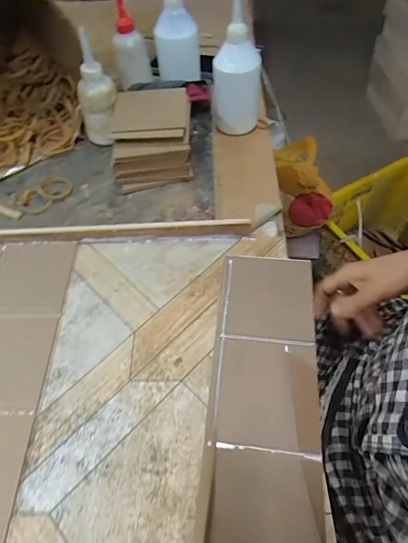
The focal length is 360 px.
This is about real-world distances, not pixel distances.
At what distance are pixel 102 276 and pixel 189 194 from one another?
0.17 meters

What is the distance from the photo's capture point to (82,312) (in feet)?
1.38

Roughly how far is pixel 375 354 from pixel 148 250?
0.961 feet

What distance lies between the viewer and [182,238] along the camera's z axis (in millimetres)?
471

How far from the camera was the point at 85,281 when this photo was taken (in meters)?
0.44

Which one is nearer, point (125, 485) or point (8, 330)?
point (125, 485)

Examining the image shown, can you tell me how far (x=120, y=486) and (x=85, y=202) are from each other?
36.7 cm

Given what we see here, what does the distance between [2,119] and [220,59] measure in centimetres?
36.8

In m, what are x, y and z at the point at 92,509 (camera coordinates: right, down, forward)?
(-0.098, 0.209, 0.315)

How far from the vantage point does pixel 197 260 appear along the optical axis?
1.496 ft

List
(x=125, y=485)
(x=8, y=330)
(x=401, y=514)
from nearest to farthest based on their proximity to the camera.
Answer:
(x=401, y=514)
(x=125, y=485)
(x=8, y=330)

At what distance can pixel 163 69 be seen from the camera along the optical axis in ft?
2.10

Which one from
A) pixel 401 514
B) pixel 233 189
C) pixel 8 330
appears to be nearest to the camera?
pixel 401 514

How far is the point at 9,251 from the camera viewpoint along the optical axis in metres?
0.47

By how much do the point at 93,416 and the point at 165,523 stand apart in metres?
0.12

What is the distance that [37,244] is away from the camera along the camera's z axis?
0.47m

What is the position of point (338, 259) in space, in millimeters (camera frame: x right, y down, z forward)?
(394, -35, 1056)

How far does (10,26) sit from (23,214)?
0.33m

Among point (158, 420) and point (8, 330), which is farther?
point (8, 330)

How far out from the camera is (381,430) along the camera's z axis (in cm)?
25.5

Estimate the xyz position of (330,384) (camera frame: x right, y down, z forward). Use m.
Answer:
(0.152, 0.135, 0.433)

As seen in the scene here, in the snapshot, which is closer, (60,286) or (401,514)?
(401,514)

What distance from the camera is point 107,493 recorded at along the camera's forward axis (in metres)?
0.32
